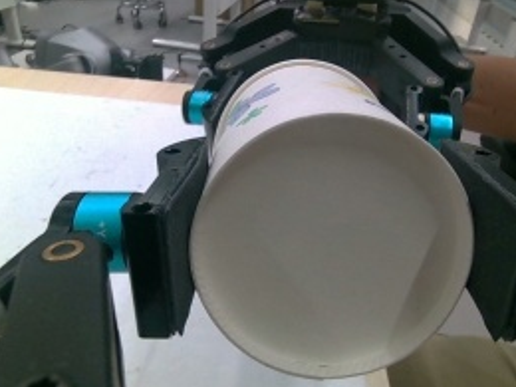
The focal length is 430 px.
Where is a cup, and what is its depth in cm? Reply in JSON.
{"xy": [332, 233], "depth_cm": 8.0}
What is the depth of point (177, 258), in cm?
7.9
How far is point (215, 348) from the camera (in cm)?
24.0
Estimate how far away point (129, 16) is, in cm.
335.2
